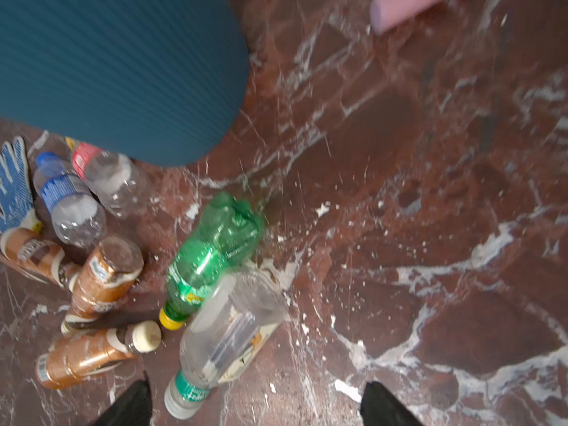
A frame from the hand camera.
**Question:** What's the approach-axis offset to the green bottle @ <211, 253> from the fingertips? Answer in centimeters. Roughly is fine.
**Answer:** About 16 cm along the axis.

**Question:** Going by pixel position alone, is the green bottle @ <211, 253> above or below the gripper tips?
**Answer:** In the shot, the green bottle @ <211, 253> is above the gripper tips.

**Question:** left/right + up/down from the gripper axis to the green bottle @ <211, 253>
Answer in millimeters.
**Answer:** Move 35 mm left and 36 mm down.

